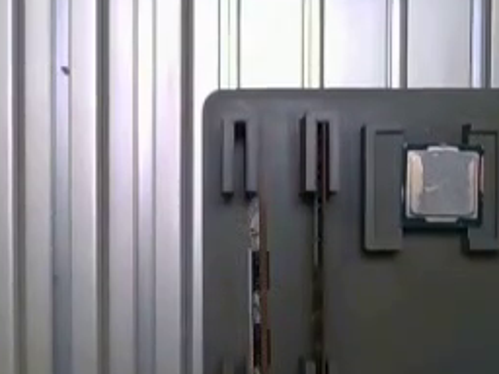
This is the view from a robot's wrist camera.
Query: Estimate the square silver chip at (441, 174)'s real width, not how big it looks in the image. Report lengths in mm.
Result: 33mm
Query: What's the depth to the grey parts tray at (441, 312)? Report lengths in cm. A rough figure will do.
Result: 36cm
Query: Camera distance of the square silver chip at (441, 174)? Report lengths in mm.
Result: 342mm
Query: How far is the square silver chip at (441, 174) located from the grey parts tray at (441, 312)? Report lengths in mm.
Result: 64mm
